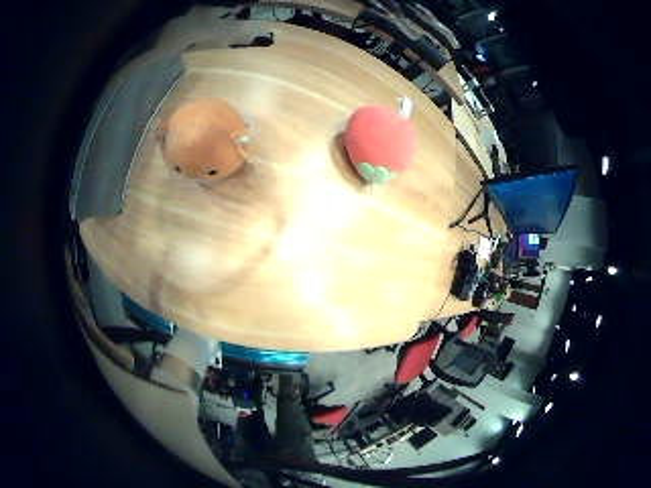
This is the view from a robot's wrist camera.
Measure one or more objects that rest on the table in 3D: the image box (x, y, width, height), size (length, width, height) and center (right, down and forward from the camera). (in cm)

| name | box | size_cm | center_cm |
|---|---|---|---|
| red strawberry plush toy | [344, 98, 73, 85] | [14.0, 11.5, 9.1] | [9.4, -16.7, 21.0] |

